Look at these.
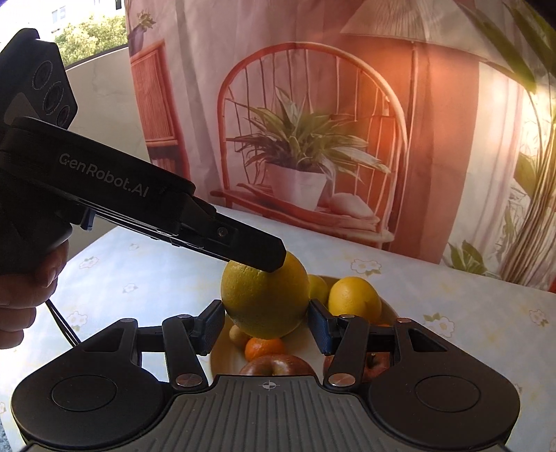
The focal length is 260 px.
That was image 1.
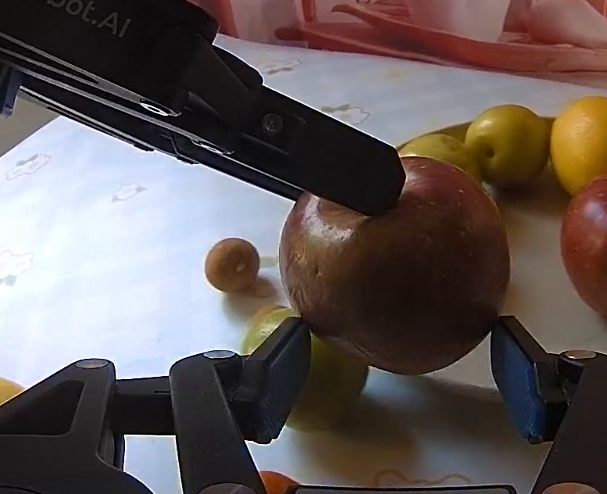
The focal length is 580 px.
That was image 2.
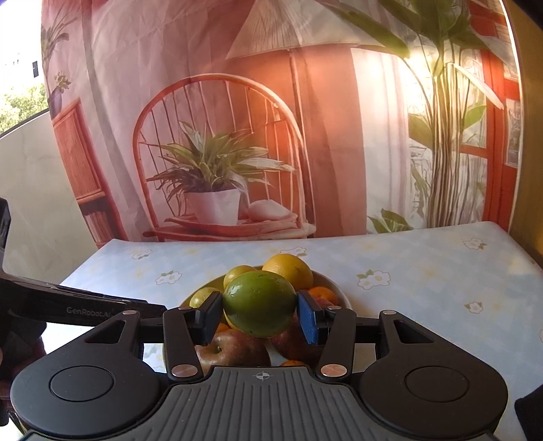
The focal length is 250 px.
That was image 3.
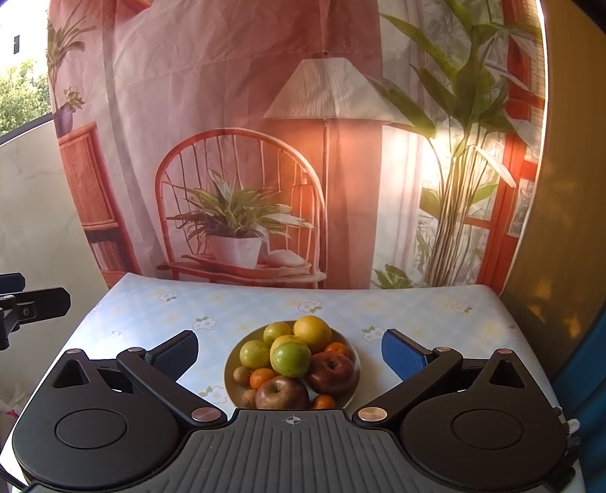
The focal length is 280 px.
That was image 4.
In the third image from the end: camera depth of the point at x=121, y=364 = 27.6 centimetres
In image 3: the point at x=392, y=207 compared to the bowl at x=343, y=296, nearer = the bowl at x=343, y=296
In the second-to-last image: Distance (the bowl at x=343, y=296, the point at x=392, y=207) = 30.9 centimetres
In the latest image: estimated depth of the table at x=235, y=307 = 53.6 centimetres
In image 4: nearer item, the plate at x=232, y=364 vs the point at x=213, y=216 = the plate at x=232, y=364
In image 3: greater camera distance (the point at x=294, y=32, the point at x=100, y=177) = the point at x=100, y=177
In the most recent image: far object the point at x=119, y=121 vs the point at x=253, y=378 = the point at x=119, y=121
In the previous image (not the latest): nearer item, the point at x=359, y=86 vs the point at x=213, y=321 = the point at x=213, y=321
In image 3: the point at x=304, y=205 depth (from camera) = 50.1 centimetres
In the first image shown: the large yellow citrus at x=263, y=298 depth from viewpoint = 12.1 centimetres
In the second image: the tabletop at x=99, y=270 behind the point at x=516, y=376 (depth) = 23.3 centimetres
